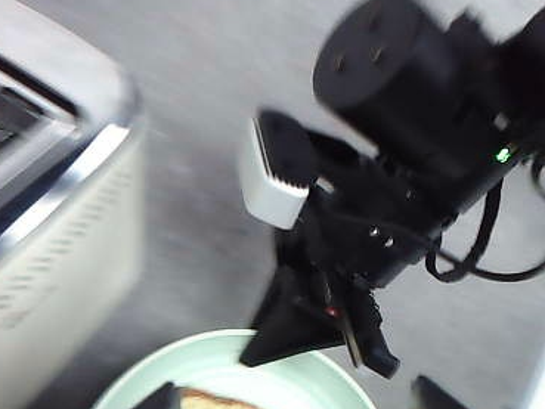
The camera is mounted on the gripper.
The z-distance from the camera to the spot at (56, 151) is 33.9 cm.
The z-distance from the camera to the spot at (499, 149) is 30.5 cm.
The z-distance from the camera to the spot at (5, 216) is 31.3 cm.
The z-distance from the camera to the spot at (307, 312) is 36.7 cm.
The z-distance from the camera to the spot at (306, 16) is 74.3 cm.
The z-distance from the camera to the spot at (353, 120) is 28.4 cm.
